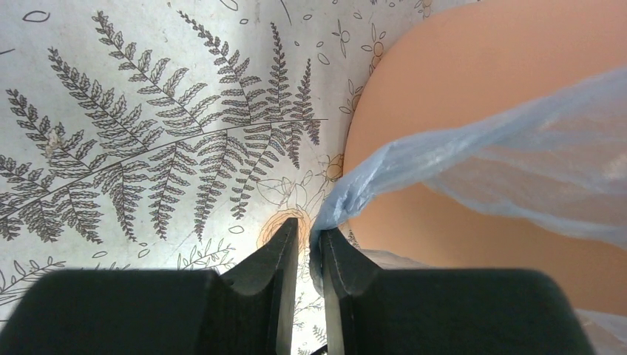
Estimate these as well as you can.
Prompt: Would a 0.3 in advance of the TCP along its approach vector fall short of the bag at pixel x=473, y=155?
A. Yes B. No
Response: A

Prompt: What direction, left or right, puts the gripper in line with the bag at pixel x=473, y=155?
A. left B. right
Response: B

